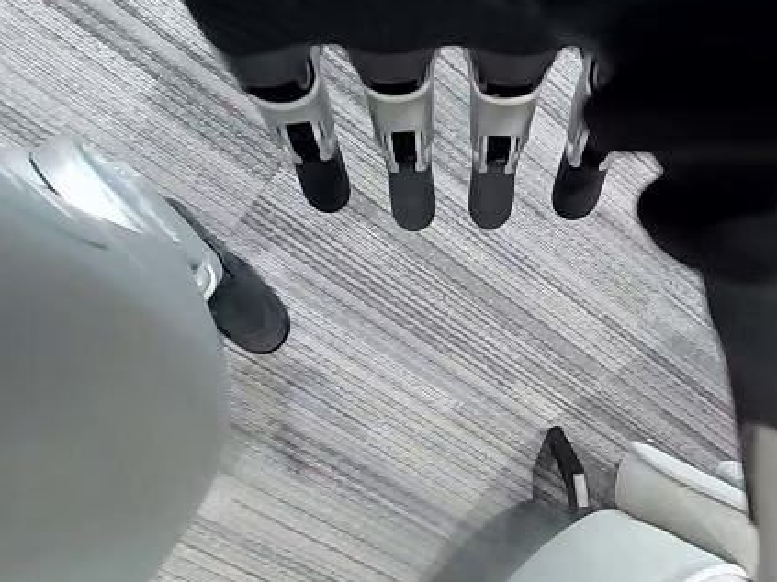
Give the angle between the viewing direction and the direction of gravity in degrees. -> Around 9°.
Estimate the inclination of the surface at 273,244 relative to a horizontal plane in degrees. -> Around 0°.
